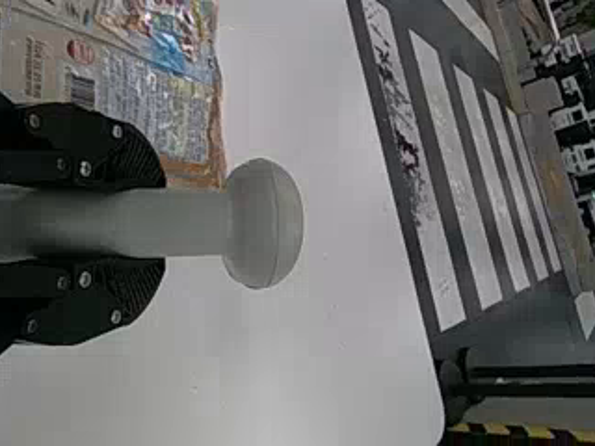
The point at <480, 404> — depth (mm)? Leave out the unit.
2256
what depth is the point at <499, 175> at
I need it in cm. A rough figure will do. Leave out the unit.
418
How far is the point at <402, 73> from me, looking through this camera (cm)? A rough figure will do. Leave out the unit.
286
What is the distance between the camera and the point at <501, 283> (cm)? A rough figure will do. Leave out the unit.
333
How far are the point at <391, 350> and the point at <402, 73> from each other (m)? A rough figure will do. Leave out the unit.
2.74
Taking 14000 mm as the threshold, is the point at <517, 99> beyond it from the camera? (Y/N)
N.
